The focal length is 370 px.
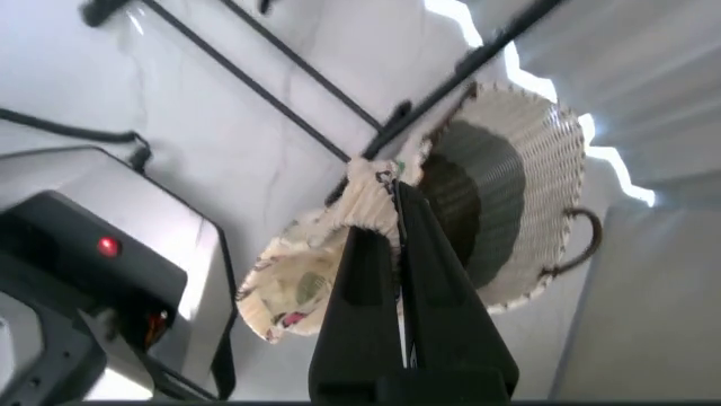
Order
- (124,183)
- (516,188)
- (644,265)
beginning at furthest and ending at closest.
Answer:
1. (644,265)
2. (516,188)
3. (124,183)

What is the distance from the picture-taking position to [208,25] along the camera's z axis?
929 mm

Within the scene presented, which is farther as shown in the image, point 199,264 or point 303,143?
point 303,143

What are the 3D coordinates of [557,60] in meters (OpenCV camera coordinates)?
(0.577, -0.405, 1.039)

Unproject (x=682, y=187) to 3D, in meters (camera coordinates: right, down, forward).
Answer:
(0.995, -0.040, 1.094)

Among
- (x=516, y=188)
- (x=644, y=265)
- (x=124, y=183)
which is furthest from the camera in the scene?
(x=644, y=265)

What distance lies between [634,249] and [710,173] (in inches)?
12.03

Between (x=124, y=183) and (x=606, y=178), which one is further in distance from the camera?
(x=606, y=178)

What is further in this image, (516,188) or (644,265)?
(644,265)

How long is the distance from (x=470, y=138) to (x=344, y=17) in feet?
1.71

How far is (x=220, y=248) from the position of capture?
63.0cm

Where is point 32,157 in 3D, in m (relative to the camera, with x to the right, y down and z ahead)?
(-0.501, -0.067, 0.557)

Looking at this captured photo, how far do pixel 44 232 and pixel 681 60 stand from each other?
4.397 ft

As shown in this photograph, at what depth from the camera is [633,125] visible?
1043 mm

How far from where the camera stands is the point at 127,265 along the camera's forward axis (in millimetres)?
589

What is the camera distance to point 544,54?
1.05m

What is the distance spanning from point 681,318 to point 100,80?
5.253 feet

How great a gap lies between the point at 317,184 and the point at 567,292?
2.974ft

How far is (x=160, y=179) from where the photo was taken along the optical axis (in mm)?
861

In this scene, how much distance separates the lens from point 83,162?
0.57 m

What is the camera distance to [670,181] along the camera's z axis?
3.617 ft

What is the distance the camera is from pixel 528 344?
1.13m

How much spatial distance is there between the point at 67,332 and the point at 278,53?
82.3 cm
